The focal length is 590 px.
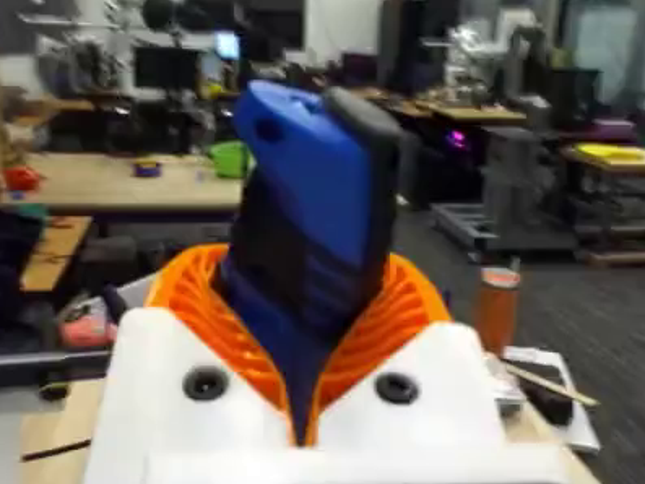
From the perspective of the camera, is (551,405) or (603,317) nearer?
(551,405)

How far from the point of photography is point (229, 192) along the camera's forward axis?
2512 millimetres

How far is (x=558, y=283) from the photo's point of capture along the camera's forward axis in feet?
11.857

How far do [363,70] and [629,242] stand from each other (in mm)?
3635

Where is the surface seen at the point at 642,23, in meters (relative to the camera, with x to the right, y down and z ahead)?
(2.742, -1.887, 5.271)

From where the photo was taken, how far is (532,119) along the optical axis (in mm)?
4556

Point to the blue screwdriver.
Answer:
[314, 220]

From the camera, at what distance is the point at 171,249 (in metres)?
3.337

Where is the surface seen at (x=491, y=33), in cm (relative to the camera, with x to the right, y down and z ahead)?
(165.5, -206.3, 593.9)

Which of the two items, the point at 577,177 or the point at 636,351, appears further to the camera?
the point at 577,177

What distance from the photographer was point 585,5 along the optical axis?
5.621m

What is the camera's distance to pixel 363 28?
671.2 cm

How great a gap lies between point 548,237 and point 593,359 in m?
1.515

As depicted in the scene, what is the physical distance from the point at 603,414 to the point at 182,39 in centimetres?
471.3

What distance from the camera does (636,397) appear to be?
252.2cm

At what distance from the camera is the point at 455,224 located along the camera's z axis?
4277 mm

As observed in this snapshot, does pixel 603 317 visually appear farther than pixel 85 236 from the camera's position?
Yes

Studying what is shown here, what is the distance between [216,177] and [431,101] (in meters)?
3.448
